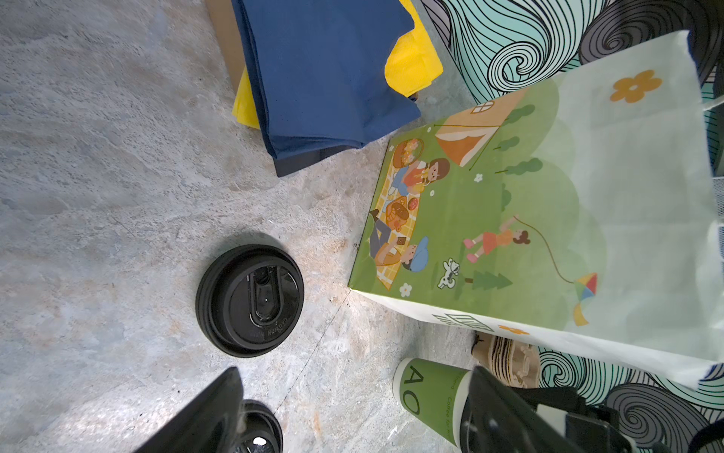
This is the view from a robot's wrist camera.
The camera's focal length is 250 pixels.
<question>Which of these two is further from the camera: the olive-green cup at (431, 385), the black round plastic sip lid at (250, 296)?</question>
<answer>The olive-green cup.</answer>
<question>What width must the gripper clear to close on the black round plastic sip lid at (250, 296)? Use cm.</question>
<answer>8.4 centimeters.</answer>
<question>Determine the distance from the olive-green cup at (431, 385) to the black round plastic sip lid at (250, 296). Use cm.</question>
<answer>24.3 centimeters.</answer>
